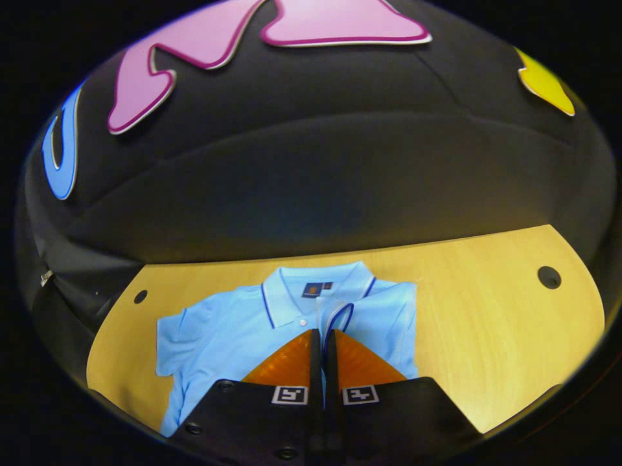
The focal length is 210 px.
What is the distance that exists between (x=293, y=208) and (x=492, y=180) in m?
0.279

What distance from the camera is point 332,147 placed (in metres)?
0.189

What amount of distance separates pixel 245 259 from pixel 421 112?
379 millimetres

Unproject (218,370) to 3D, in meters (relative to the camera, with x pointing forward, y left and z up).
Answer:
(0.187, 0.121, -0.196)

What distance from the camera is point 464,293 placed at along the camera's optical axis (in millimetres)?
210

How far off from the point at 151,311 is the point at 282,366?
39.4 centimetres

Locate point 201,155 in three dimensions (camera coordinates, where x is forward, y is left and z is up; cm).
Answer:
(19.4, 12.4, 9.9)

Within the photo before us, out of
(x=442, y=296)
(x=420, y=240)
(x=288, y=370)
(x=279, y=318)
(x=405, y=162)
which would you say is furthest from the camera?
(x=420, y=240)

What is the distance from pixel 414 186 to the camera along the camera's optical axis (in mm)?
219

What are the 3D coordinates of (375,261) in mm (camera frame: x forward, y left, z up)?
(313, -102, -50)

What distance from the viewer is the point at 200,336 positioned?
24.0 centimetres

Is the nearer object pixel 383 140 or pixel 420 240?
pixel 383 140

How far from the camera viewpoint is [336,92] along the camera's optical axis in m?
0.142

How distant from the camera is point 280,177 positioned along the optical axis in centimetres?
22.2

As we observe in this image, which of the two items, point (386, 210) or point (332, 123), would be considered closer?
point (332, 123)

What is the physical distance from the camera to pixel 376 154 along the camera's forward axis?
0.191 metres

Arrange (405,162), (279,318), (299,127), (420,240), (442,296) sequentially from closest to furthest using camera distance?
(299,127), (405,162), (442,296), (279,318), (420,240)

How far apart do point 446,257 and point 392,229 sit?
10.5 cm

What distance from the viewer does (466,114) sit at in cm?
13.3

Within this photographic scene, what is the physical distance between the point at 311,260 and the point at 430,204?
216mm

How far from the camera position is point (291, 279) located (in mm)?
318

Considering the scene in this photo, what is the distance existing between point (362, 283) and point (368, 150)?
0.647 feet

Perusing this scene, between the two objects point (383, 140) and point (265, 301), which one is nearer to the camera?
point (383, 140)
